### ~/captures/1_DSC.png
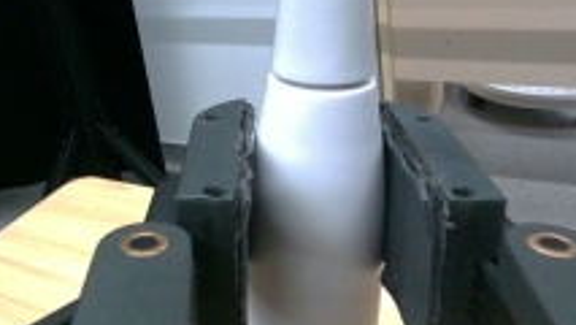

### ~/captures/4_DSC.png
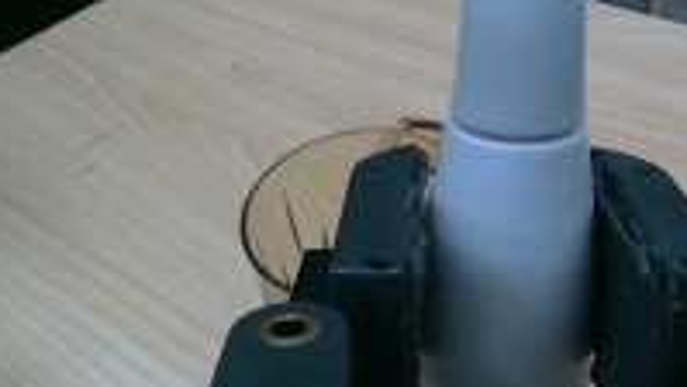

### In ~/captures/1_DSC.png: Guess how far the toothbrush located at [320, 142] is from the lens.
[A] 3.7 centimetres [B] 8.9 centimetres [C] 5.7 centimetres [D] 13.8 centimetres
[B]

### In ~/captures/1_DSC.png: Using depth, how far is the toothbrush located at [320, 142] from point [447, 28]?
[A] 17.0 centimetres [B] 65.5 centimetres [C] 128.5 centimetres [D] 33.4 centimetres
[C]

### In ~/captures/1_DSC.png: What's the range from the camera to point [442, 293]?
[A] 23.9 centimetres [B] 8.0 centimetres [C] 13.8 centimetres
[B]

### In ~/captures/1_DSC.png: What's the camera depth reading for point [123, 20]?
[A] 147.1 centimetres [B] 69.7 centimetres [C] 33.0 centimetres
[A]

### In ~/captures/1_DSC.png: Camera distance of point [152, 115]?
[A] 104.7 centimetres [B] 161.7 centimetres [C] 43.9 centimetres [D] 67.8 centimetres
[B]

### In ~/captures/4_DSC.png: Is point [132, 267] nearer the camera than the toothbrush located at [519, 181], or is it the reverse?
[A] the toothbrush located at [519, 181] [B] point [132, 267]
[A]

